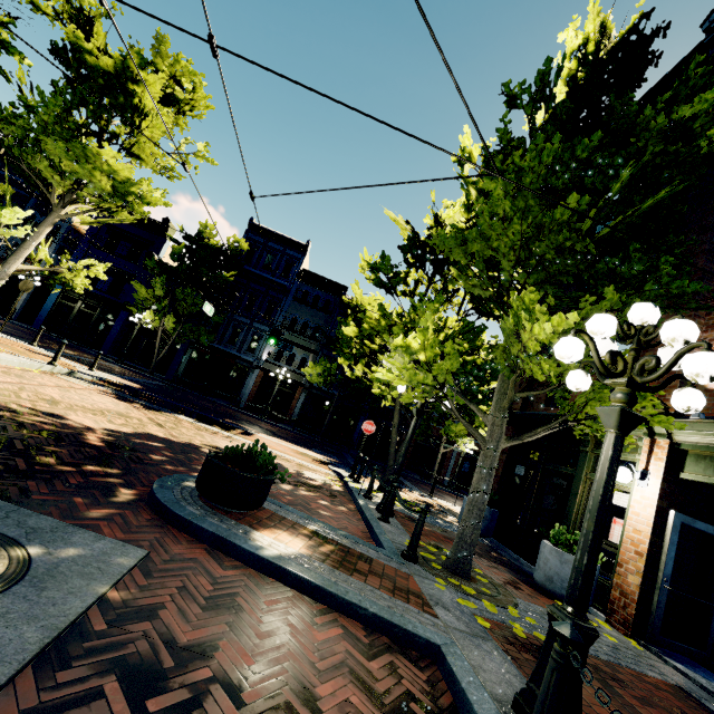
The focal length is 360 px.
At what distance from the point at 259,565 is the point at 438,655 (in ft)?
6.43

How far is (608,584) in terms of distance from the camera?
22.5ft

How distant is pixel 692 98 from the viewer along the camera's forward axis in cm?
468

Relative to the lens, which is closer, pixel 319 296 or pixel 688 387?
pixel 688 387

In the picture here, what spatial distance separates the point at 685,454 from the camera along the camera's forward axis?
6492mm

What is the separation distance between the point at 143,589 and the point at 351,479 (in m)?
9.59

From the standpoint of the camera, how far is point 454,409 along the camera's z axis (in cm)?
634

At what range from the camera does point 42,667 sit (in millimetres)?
1914

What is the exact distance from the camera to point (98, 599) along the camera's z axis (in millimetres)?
2527

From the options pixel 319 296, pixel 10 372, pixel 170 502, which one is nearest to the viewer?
pixel 170 502

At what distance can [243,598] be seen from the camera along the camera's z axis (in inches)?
127

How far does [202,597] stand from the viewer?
3.02 m

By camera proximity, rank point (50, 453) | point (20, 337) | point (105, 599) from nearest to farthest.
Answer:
point (105, 599), point (50, 453), point (20, 337)

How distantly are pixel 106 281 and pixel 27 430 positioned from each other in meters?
27.2

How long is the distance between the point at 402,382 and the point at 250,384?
2235cm

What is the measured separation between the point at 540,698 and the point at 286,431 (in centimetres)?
2125

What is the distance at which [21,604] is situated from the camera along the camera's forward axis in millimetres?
2236

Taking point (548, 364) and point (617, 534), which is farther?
point (617, 534)

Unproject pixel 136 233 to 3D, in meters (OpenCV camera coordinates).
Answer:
(-17.43, -9.75, 28.23)

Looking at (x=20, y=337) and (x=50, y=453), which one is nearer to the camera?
(x=50, y=453)

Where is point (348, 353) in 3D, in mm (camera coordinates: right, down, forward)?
(-290, -135, 12367)

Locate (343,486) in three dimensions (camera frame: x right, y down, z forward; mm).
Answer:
(-421, 3925, 10781)

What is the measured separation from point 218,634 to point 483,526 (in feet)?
30.8
